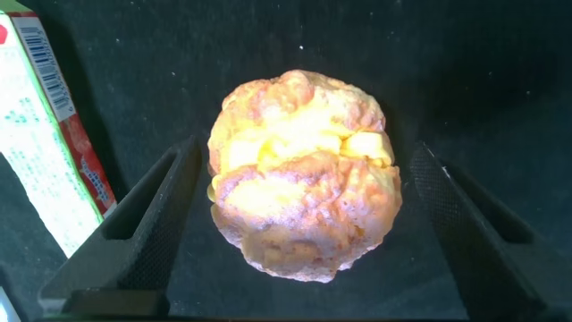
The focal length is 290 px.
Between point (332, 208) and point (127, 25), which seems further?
point (127, 25)

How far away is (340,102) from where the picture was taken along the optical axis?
9.4 cm

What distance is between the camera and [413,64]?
0.377 feet

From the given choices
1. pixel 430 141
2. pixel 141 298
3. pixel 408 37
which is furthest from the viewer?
pixel 430 141

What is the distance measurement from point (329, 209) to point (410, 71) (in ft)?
0.227

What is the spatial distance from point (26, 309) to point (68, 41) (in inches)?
7.61

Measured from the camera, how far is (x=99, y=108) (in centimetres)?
12.7

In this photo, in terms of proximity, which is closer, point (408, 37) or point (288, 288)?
point (408, 37)

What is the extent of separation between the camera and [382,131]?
0.332ft

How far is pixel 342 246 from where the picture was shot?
0.093m

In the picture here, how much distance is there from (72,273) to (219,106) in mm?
80

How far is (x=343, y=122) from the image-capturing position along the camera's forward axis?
0.312ft

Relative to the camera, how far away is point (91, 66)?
0.390ft

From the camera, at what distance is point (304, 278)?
0.341 ft

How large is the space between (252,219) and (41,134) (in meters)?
0.092

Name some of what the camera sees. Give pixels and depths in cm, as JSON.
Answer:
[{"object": "bun", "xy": [306, 175], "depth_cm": 8.6}]

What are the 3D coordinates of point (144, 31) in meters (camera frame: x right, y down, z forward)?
(-0.054, -0.051, 0.112)

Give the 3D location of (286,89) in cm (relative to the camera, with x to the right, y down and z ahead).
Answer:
(0.1, -2.4, 9.4)
